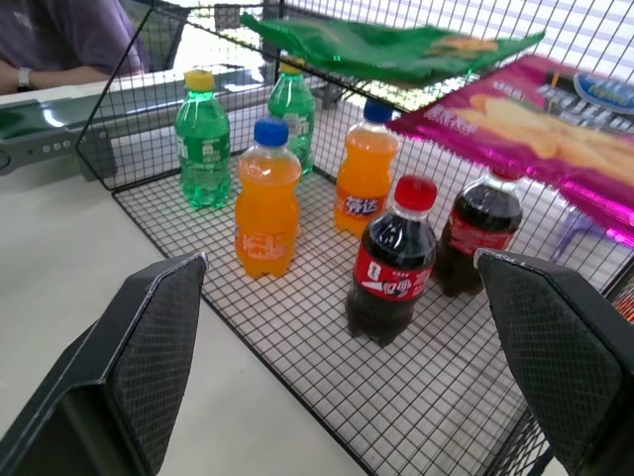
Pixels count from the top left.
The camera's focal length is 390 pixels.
Of the spot at (361, 64) and the spot at (235, 417), nearest the camera position is the spot at (361, 64).
Of the spot at (159, 121) and the spot at (415, 349), the shallower in depth is the spot at (415, 349).
Between the spot at (324, 245) and the spot at (417, 363), the more distant from the lens is the spot at (324, 245).
